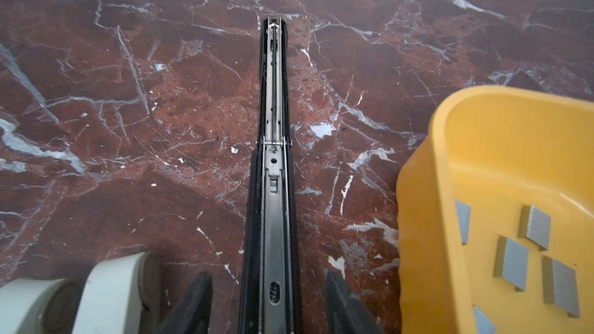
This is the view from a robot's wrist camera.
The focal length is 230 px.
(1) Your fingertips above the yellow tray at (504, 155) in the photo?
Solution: no
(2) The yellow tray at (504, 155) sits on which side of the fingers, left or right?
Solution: right
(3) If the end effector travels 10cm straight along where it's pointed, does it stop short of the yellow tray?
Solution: no
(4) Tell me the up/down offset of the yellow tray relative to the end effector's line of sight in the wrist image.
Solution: 1.4cm up
